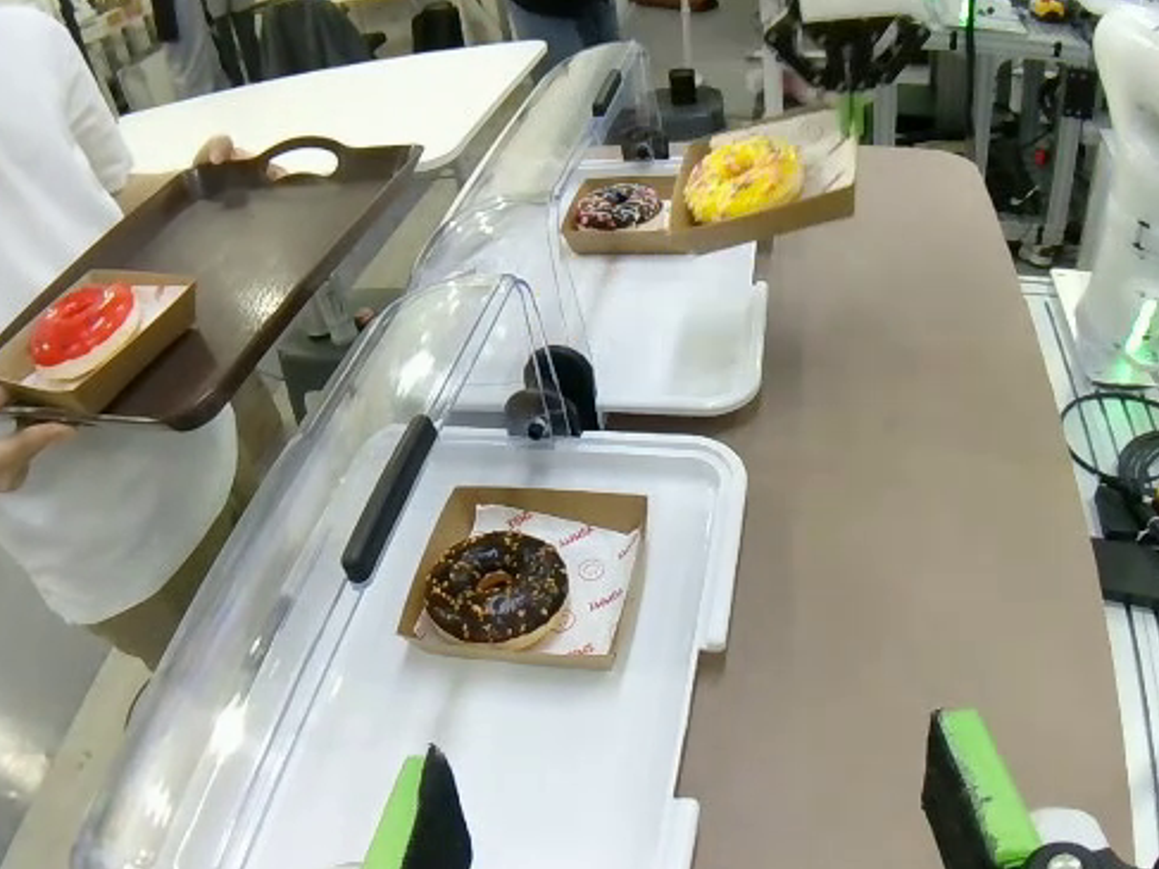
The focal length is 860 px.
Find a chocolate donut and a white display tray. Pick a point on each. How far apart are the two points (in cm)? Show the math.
Chocolate donut: pixel (498, 589), depth ≈ 54.7 cm
White display tray: pixel (565, 755), depth ≈ 48.0 cm
Offset in the image plane ≈ 10.1 cm
Depth offset = 54.7 − 48.0 = 6.7 cm
Straight-line distance = √(offset in the image plane² + depth offset²) = √(10.1² + 6.7²) = 12.1 cm
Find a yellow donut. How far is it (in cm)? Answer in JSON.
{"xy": [750, 177], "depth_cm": 59.5}
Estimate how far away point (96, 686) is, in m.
1.654
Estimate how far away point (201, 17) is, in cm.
252.5
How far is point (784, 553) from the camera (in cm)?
58.0
